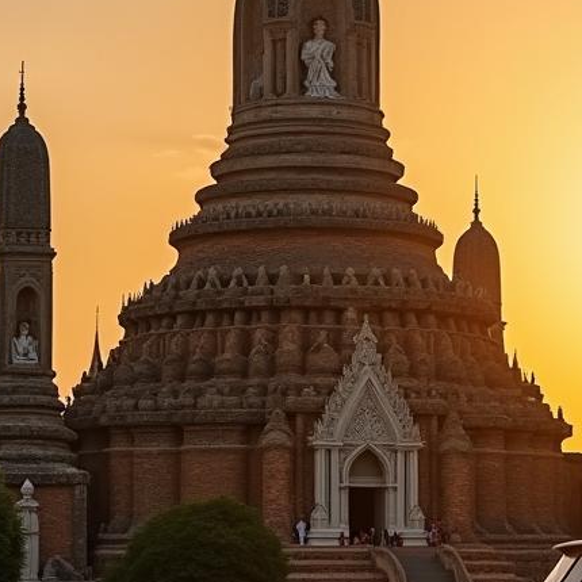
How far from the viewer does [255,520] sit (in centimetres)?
7087

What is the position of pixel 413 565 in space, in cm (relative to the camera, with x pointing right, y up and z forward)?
(358, -800, 7800)

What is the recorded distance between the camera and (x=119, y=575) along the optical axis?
231 ft

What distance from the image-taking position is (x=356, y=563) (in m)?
78.4

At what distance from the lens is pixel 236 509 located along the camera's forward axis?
71.0m

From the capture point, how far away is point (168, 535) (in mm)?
69572

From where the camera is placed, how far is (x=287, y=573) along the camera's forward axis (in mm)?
72237

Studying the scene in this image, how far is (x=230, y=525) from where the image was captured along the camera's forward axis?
7002 centimetres

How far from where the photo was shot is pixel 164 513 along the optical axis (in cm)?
7270

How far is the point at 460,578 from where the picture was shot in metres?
76.5
